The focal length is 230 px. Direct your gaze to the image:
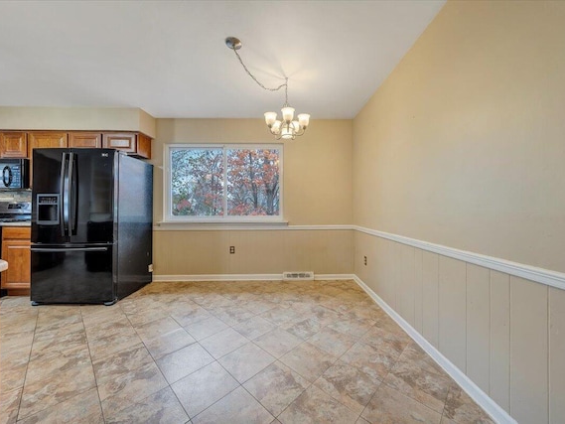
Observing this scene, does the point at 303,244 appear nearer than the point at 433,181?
No

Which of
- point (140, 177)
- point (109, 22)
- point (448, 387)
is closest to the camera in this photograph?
point (448, 387)

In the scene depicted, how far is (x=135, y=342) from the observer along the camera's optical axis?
1983mm

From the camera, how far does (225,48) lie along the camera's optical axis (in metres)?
2.01

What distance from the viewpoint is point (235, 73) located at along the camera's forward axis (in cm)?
238

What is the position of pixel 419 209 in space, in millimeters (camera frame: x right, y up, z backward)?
(1132, 23, -1866)

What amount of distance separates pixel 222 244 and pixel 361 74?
9.40 ft

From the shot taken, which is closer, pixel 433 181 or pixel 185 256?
pixel 433 181

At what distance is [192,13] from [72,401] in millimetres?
2626

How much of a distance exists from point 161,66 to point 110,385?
2666 millimetres

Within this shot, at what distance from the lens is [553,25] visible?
0.94m

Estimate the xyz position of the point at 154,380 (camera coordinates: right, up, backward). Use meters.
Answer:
(-0.84, -1.11, -1.54)

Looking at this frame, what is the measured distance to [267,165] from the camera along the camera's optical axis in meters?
3.64

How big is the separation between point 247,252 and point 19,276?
9.27ft

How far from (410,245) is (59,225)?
12.3 feet

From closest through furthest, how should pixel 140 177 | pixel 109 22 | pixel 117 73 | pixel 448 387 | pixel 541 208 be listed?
pixel 541 208 → pixel 448 387 → pixel 109 22 → pixel 117 73 → pixel 140 177

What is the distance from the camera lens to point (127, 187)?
2.96m

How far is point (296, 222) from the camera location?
11.8 ft

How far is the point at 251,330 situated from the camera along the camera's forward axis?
2138mm

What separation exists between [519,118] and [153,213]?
13.2 feet

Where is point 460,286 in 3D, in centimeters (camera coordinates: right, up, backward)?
(116, -48, -146)

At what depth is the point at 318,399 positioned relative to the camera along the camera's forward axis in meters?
1.36

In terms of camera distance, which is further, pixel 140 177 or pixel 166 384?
pixel 140 177
